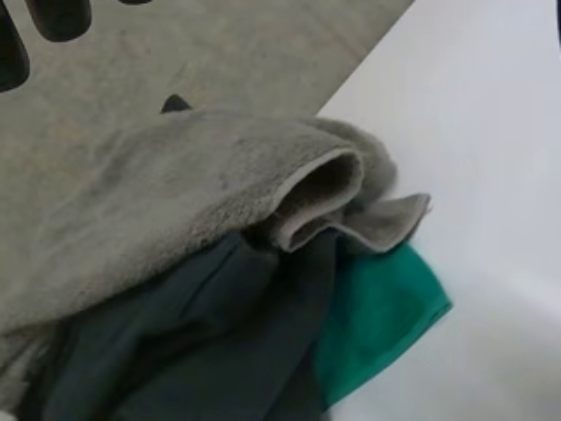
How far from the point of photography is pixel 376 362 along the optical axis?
376 millimetres

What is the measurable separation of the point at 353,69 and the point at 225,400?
19.70 inches

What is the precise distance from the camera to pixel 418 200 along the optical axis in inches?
17.78

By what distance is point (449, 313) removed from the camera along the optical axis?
36.3 centimetres

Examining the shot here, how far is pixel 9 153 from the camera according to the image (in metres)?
0.702

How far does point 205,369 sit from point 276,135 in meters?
0.138

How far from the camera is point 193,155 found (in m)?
0.441

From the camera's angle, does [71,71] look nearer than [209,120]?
No

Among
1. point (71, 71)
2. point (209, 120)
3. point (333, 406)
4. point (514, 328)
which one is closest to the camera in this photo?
point (514, 328)

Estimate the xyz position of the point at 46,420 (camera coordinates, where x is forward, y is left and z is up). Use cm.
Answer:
(43.3, 15.0, -13.4)

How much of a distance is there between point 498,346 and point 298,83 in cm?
48.8

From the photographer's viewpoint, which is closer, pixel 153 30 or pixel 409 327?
pixel 409 327

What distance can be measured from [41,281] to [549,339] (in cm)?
28.5

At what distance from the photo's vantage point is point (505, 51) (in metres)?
0.508

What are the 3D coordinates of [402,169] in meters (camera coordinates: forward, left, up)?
(0.513, -0.090, 0.030)

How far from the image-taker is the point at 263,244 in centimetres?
37.5

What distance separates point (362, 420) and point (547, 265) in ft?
0.403

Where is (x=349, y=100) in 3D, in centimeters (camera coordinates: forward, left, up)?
(71.1, -7.1, 11.2)

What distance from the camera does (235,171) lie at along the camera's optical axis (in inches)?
15.44

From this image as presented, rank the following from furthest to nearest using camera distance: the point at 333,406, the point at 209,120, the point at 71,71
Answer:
1. the point at 71,71
2. the point at 209,120
3. the point at 333,406

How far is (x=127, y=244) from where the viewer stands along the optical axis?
39.1 centimetres

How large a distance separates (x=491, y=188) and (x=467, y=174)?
0.105 ft

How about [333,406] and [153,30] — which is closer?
[333,406]
